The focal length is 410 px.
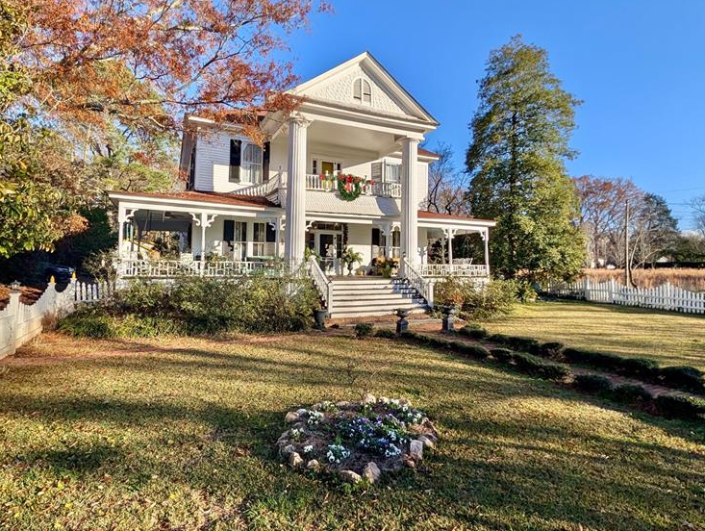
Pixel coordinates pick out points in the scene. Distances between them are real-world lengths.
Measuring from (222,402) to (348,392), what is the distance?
1.79 metres

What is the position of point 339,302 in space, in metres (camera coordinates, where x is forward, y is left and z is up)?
(14.09, 0.45, -1.24)

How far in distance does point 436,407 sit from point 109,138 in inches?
943

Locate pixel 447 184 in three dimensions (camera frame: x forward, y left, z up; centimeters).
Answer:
(3952, -914, 795)

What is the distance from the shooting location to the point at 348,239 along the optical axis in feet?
65.7

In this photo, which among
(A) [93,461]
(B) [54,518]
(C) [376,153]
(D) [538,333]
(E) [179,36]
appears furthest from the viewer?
(C) [376,153]

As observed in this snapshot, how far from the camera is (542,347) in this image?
8682mm

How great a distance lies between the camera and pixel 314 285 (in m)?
13.8

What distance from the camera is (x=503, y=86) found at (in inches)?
899

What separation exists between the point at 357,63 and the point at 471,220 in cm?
920

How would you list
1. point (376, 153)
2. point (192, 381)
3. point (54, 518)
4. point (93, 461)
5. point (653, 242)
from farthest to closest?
1. point (653, 242)
2. point (376, 153)
3. point (192, 381)
4. point (93, 461)
5. point (54, 518)

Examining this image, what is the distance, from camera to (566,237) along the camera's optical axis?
883 inches

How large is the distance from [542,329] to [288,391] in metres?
9.32

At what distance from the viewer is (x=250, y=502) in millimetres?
3326

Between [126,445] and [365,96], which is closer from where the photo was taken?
[126,445]

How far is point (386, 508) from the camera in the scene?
10.8 ft

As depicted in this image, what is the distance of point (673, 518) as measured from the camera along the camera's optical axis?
3275 mm

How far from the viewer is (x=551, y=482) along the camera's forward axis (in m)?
3.74

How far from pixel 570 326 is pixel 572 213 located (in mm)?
11720

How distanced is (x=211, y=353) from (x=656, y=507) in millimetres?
7519

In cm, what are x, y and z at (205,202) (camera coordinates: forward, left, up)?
(1450, 532, 230)

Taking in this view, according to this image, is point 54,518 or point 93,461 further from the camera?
point 93,461

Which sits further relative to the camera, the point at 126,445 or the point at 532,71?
the point at 532,71
